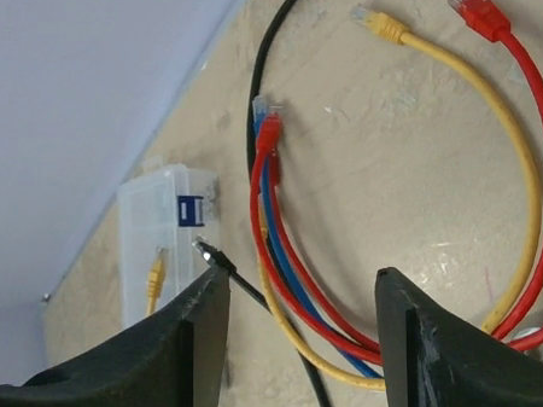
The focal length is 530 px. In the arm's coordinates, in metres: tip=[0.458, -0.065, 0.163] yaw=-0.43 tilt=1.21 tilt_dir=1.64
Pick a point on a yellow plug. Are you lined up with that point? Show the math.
Yellow plug: at (381, 22)
Going straight down, the gripper lands at: (534, 310)
Gap right in the picture ≈ -0.075 m
Gap up in the picture ≈ 0.165 m
Picture right, in the arm's axes = (cos(yaw), sin(yaw)) = (cos(-0.43), sin(-0.43)) = (0.909, -0.417)
Picture up, in the arm's axes = (-sin(yaw), cos(yaw)) = (0.417, 0.909)
Move = gap right × picture right + gap up × picture up = -0.075 × (0.909, -0.417) + 0.165 × (0.417, 0.909) = (0.001, 0.181) m
New position = tip + move = (0.458, -0.065) + (0.001, 0.181) = (0.459, 0.116) m
Distance to move = √(0.001² + 0.181²) = 0.181 m
Lined up (within 0.02 m)? 0.181 ≥ 0.02, so no
